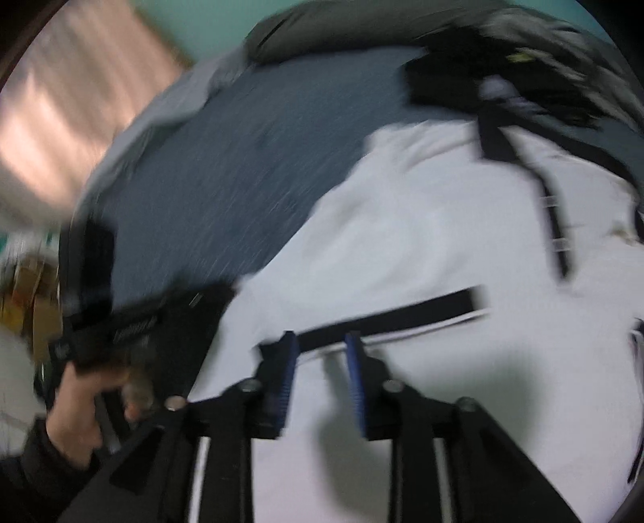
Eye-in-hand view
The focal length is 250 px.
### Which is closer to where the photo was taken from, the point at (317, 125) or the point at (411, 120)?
the point at (411, 120)

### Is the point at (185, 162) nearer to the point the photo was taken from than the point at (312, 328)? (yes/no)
no

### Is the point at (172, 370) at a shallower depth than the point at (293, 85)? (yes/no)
yes

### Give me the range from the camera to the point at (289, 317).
approximately 17.3 cm

